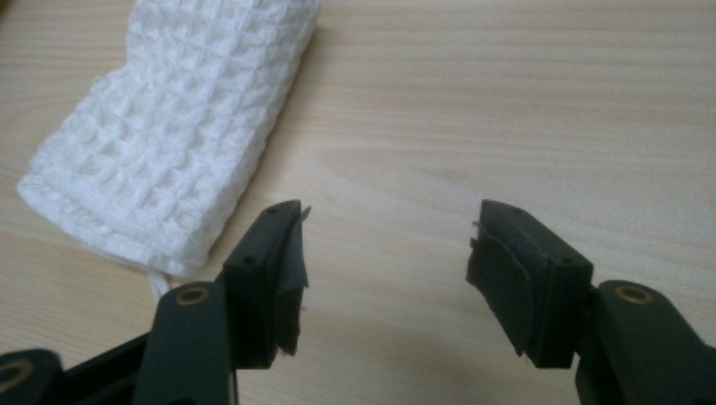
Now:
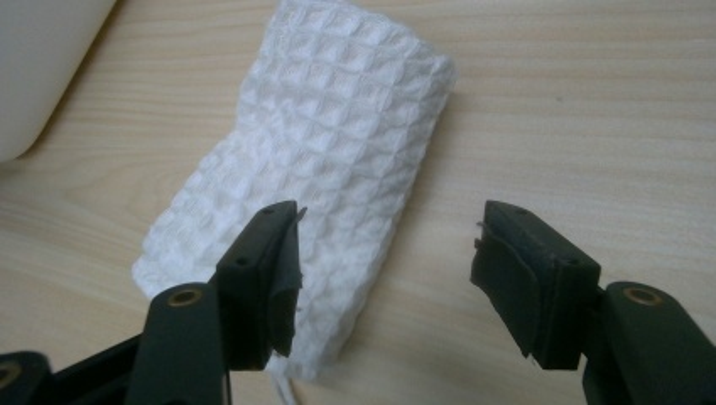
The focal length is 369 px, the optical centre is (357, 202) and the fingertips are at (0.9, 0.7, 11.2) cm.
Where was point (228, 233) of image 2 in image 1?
[110, 146]
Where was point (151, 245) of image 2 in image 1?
[36, 160]
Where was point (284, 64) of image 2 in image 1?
out of view
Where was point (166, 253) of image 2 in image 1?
[49, 166]
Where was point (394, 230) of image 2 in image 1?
[262, 143]
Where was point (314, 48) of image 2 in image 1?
out of view
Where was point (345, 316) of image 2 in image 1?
[208, 214]
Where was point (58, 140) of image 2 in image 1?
out of view
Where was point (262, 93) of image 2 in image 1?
[146, 23]
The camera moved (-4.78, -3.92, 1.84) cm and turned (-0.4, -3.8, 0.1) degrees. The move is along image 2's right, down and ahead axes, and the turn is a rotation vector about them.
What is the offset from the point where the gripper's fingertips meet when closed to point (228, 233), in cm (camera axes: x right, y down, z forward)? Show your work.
Match in image 1: (110, 146)
Lens distortion: small
Corrected for the turn = (110, 146) rotated by (0.4, 3.8, -0.1) degrees = (144, 146)
Shift in y = 146 - 233 = -87 px
Pixels from centre = 146 - 202 = -56 px
Depth = (focal length × move down - pixels from centre × move ahead) / shift = (369 × (-3.92) - (-56) × 1.84) / (-87) = (-1446.48 - (-103.04)) / (-87) = -1343.44 / (-87) = 15.4 cm
Right of the camera = (x - centre x) × depth / focal length = (228 - 357) × 15.4 / 369 = -5.4 cm
Down from the camera = (y - centre y) × depth / focal length = (233 - 202) × 15.4 / 369 = 1.3 cm
From the fingertips = (right, down, depth) - fingertips = (-5.4, 1.3, 15.4) - (0.9, 0.7, 11.2) = (-6.3, 0.6, 4.2) cm
Between the fingers? no
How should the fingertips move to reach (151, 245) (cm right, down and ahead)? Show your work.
Match in image 1: (36, 160)
Lens distortion: small
Corrected for the turn = (36, 160) rotated by (0.4, 3.8, -0.1) degrees = (76, 160)
Shift in y = 160 - 245 = -85 px
Pixels from centre = 160 - 202 = -42 px
Depth = (focal length × move down - pixels from centre × move ahead) / shift = (369 × (-3.92) - (-42) × 1.84) / (-85) = (-1446.48 - (-77.28)) / (-85) = -1369.2 / (-85) = 16.1 cm
Right of the camera = (x - centre x) × depth / focal length = (151 - 357) × 16.1 / 369 = -9.0 cm
Down from the camera = (y - centre y) × depth / focal length = (245 - 202) × 16.1 / 369 = 1.9 cm
From the fingertips = (right, down, depth) - fingertips = (-9.0, 1.9, 16.1) - (0.9, 0.7, 11.2) = (-9.9, 1.2, 4.9) cm
Between the fingers? no
